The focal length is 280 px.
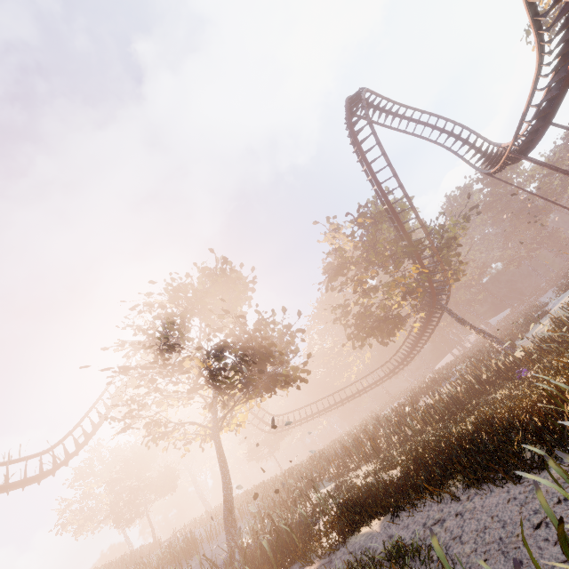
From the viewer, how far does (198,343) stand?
17.3 meters

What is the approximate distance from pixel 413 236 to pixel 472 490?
78.1m

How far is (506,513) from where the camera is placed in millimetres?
4586

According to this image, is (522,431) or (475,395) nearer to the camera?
(522,431)

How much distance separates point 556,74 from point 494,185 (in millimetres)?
62038

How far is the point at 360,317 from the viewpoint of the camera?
26.9 m

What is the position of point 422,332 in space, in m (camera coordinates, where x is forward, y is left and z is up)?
(31.77, -15.44, -5.31)

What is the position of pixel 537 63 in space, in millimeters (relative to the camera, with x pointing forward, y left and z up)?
(11992, -10662, 9313)

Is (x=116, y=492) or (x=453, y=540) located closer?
(x=453, y=540)

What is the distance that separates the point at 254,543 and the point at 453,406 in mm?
12540

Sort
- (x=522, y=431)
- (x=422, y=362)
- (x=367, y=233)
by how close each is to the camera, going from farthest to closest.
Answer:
1. (x=422, y=362)
2. (x=367, y=233)
3. (x=522, y=431)

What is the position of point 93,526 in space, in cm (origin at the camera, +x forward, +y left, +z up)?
(4531, 3037, -3859)

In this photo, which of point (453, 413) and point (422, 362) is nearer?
point (453, 413)

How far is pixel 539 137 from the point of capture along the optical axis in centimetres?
1597

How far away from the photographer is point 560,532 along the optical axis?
2.07 metres

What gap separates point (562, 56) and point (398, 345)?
6084cm

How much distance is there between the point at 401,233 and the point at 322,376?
44.4 meters

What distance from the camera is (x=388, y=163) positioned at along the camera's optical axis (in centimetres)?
2147

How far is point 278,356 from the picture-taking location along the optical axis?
51.3 ft

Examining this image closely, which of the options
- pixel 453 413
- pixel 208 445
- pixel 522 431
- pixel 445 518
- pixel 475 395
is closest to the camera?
pixel 445 518

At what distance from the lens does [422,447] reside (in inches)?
456

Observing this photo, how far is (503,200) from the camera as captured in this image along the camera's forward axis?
69125 mm

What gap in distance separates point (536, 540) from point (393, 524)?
14.3ft
